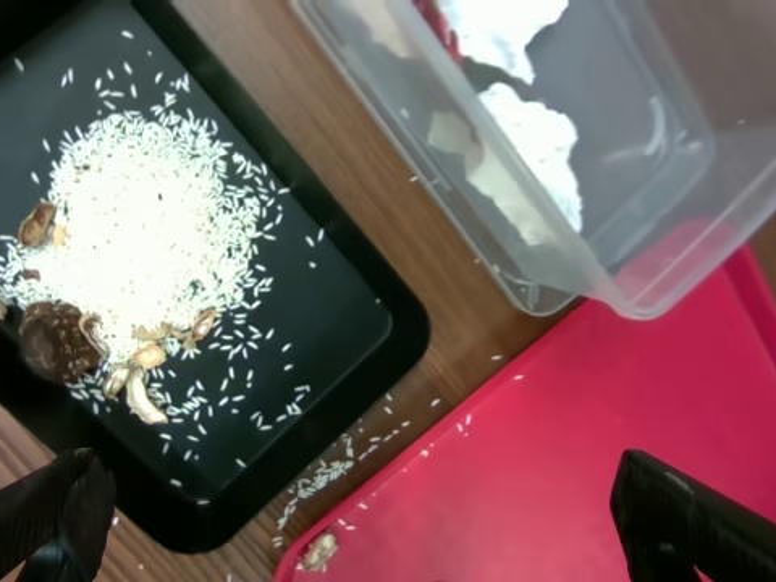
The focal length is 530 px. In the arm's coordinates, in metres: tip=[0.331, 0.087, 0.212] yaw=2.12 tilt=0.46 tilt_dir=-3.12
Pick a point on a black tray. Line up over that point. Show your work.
Black tray: pixel (341, 309)
Where the gripper would land: (270, 325)
Gap right in the image ≈ 0.044 m
Gap up in the image ≈ 0.008 m
Image right, in the arm's axes = (cos(yaw), sin(yaw)) = (cos(2.12), sin(2.12)) = (-0.522, 0.853)
Image up, in the arm's axes = (-sin(yaw), cos(yaw)) = (-0.853, -0.522)
Move = gap right * image right + gap up * image up = 0.044 * (-0.522, 0.853) + 0.008 * (-0.853, -0.522) = (-0.030, 0.033) m
Goal = tip + move = (0.331, 0.087) + (-0.030, 0.033) = (0.301, 0.120) m
Length of the move = sqrt((-0.030)^2 + 0.033^2) = 0.045 m
Lined up to begin with (within 0.02 m)? 0.045 >= 0.02, so no
